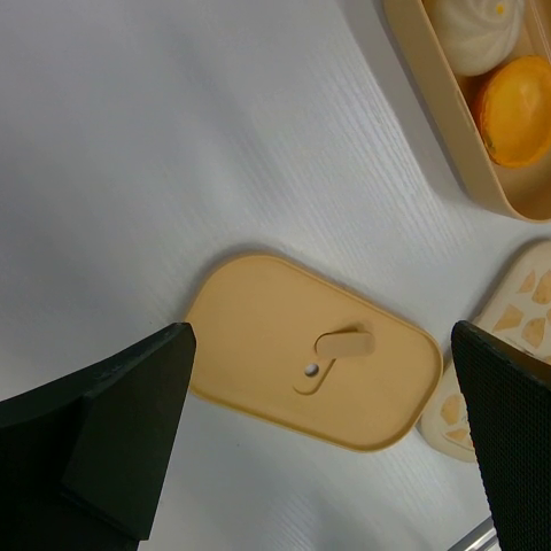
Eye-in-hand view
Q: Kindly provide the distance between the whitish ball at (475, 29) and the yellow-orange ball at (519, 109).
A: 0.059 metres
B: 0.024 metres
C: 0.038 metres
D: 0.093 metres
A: A
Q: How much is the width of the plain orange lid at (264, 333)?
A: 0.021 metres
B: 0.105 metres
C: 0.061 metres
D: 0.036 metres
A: B
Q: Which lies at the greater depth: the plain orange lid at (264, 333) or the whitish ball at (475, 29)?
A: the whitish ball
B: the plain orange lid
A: B
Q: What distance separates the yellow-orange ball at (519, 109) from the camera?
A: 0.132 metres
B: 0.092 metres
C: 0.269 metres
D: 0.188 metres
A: C
